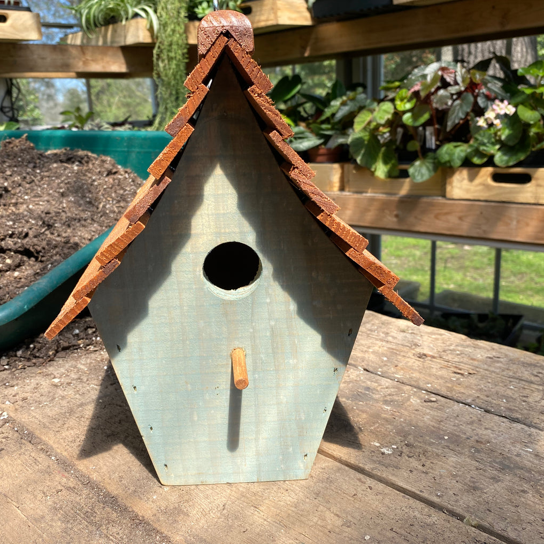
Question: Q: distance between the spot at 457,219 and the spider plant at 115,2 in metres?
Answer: 1.29

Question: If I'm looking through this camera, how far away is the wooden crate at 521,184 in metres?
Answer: 1.74

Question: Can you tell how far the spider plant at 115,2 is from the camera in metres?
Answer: 2.47

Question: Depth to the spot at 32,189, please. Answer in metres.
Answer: 1.79

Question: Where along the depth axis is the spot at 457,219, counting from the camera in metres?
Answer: 1.85

